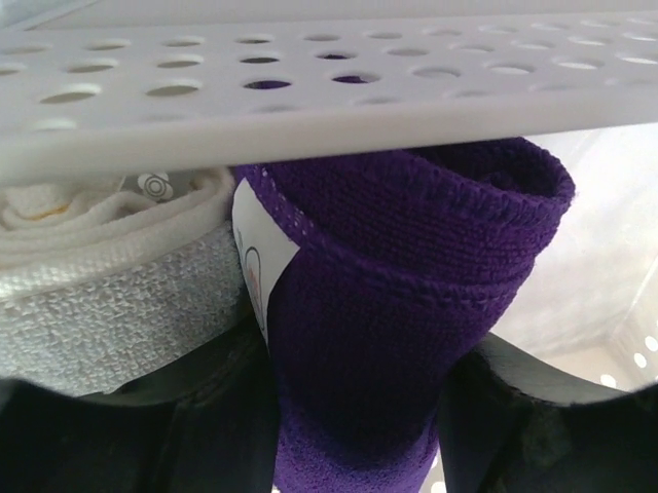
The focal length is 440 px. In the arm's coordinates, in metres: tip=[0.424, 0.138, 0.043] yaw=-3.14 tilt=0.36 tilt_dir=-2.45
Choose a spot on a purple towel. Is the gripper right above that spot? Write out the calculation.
Purple towel: pixel (419, 226)
Going straight down, the gripper lands at: (361, 292)
Gap right in the image ≈ -0.003 m
Gap up in the image ≈ 0.061 m
Image right, in the arm's axes = (cos(yaw), sin(yaw)) = (cos(-3.14), sin(-3.14)) = (-1.000, -0.002)
Image up, in the arm's axes = (-sin(yaw), cos(yaw)) = (0.002, -1.000)
Move = gap right × image right + gap up × image up = -0.003 × (-1.000, -0.002) + 0.061 × (0.002, -1.000) = (0.003, -0.061) m
New position = tip + move = (0.424, 0.138) + (0.003, -0.061) = (0.427, 0.077) m
Length of the move = √(0.003² + (-0.061)²) = 0.061 m
Lined up (within 0.02 m)? 0.061 ≥ 0.02, so no
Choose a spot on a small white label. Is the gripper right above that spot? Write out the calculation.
Small white label: pixel (265, 247)
Going straight down, the gripper lands at: (361, 292)
Gap right in the image ≈ -0.029 m
Gap up in the image ≈ 0.050 m
Image right, in the arm's axes = (cos(yaw), sin(yaw)) = (cos(-3.14), sin(-3.14)) = (-1.000, -0.002)
Image up, in the arm's axes = (-sin(yaw), cos(yaw)) = (0.002, -1.000)
Move = gap right × image right + gap up × image up = -0.029 × (-1.000, -0.002) + 0.050 × (0.002, -1.000) = (0.029, -0.050) m
New position = tip + move = (0.424, 0.138) + (0.029, -0.050) = (0.453, 0.088) m
Length of the move = √(0.029² + (-0.050)²) = 0.058 m
Lined up (within 0.02 m)? 0.058 ≥ 0.02, so no
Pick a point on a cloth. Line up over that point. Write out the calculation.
Cloth: pixel (86, 288)
Going straight down, the gripper lands at: (361, 292)
Gap right in the image ≈ -0.066 m
Gap up in the image ≈ 0.044 m
Image right, in the arm's axes = (cos(yaw), sin(yaw)) = (cos(-3.14), sin(-3.14)) = (-1.000, -0.002)
Image up, in the arm's axes = (-sin(yaw), cos(yaw)) = (0.002, -1.000)
Move = gap right × image right + gap up × image up = -0.066 × (-1.000, -0.002) + 0.044 × (0.002, -1.000) = (0.066, -0.044) m
New position = tip + move = (0.424, 0.138) + (0.066, -0.044) = (0.490, 0.094) m
Length of the move = √(0.066² + (-0.044)²) = 0.079 m
Already lined up (within 0.02 m)? 0.079 ≥ 0.02, so no
